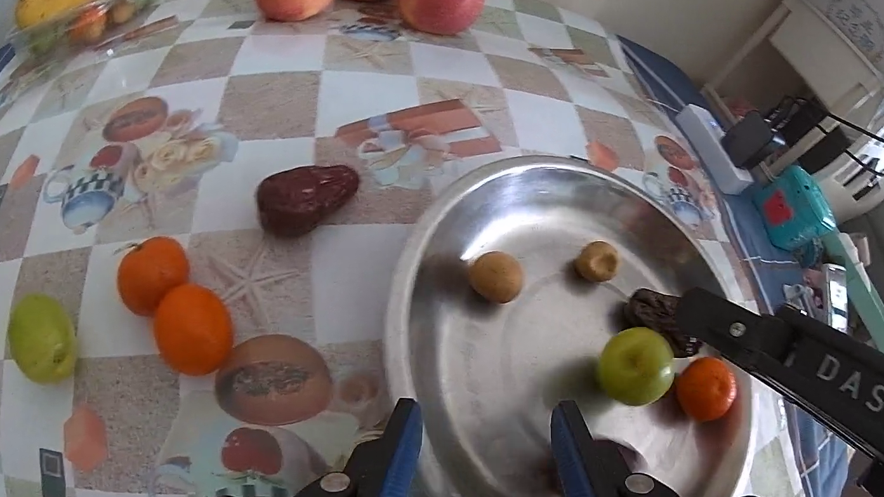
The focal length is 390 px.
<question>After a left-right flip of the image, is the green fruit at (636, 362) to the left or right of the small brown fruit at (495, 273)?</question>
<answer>left</answer>
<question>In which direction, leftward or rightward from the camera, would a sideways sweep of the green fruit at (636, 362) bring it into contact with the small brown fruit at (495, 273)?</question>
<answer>leftward</answer>
